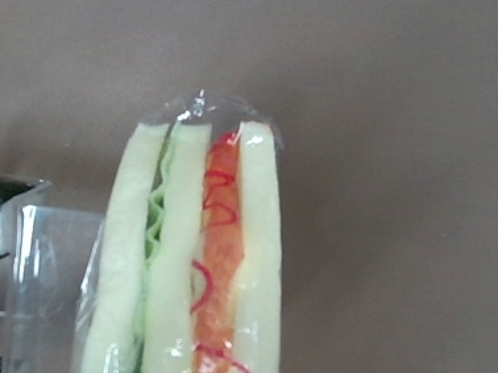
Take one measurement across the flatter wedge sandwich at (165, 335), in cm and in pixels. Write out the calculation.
True size ≈ 4.5 cm
Edges: (89, 327), (278, 348)
Size in the image = √((278 - 89)² + (348 - 327)²) = 190 px
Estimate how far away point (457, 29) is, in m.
0.32
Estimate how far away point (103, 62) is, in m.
0.31
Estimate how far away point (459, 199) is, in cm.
33.9
